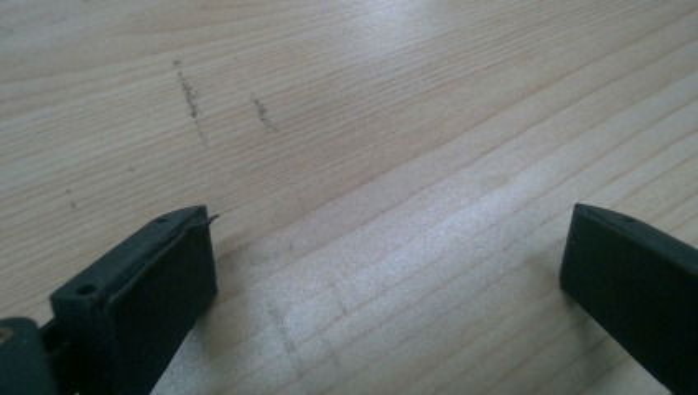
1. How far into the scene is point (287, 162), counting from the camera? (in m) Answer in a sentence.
The z-distance from the camera to point (287, 162) is 0.115 m.
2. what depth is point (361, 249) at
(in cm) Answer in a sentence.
In camera coordinates, point (361, 249) has a depth of 10.2 cm.
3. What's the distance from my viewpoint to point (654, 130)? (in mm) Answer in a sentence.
The range from the camera to point (654, 130) is 121 mm.
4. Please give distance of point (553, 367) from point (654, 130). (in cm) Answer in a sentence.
The vector from point (553, 367) to point (654, 130) has a length of 9.0 cm.
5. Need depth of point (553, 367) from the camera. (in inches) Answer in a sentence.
Point (553, 367) sits 3.5 in from the camera.
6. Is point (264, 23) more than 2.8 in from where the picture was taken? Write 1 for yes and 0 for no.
1
